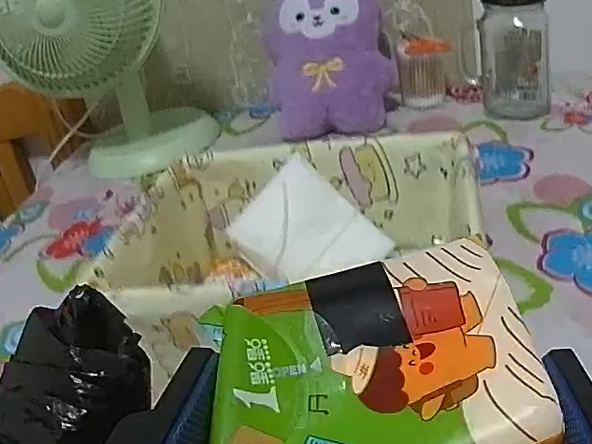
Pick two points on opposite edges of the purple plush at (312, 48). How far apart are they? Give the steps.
Actual size ≈ 12.3 cm
Edges: (269, 54), (378, 40)
Apparent size = √((378 − 269)² + (54 − 40)²) = 110 px
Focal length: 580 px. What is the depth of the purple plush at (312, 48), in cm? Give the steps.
Distance from the camera = focal length × actual size ÷ apparent size = 580 × 12.3 ÷ 110 = 64.9 cm
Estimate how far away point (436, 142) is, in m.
0.356
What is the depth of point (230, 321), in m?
0.116
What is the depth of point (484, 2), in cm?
56.7
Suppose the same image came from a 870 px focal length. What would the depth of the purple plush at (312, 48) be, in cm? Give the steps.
Distance from the camera = focal length × actual size ÷ apparent size = 870 × 12.3 ÷ 110 = 97.3 cm
